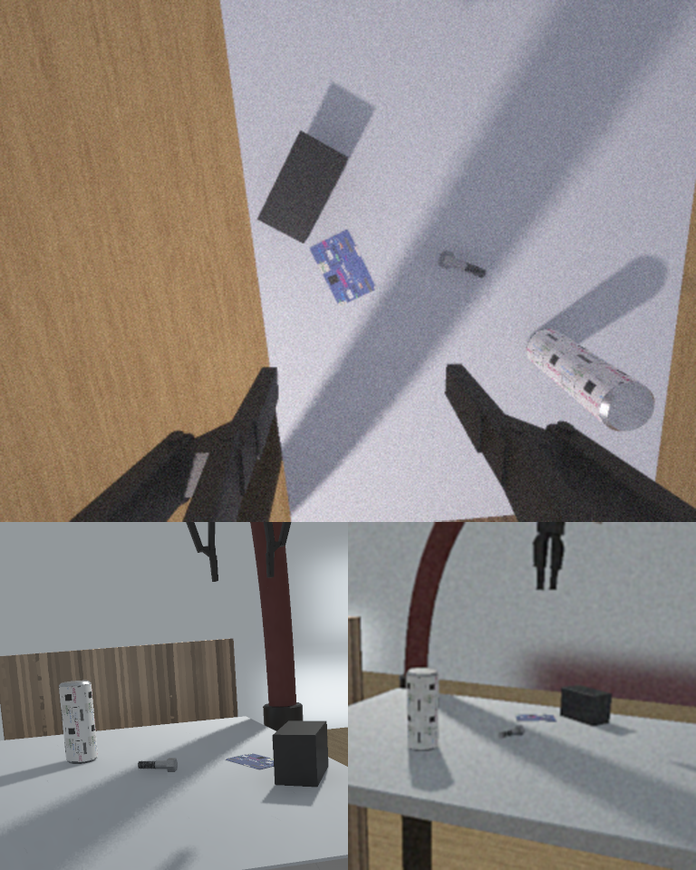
Q: the box seen at (302,187) further from lens than the bolt seen at (459,264)
[a] Yes [b] No
A: b
Q: If you measured straight from the card seen at (343,268) to the bolt seen at (459,264) with a ruler, what would you get?
[a] 0.031 metres [b] 0.086 metres [c] 0.144 metres [d] 0.051 metres
A: c
Q: Find the distance between the card seen at (343,268) and the camera.
[a] 0.869 metres [b] 1.842 metres [c] 0.410 metres [d] 0.194 metres
A: c
Q: The can seen at (591,381) — depth?
[a] 0.329 metres [b] 0.597 metres [c] 0.181 metres
A: a
Q: Let me know the depth of the point at (226,408).
[a] 0.704 metres [b] 0.331 metres [c] 0.155 metres [d] 1.497 metres
A: d
Q: depth of the point at (55,48)
[a] 1.911 metres [b] 0.738 metres [c] 0.458 metres [d] 1.187 metres
A: d
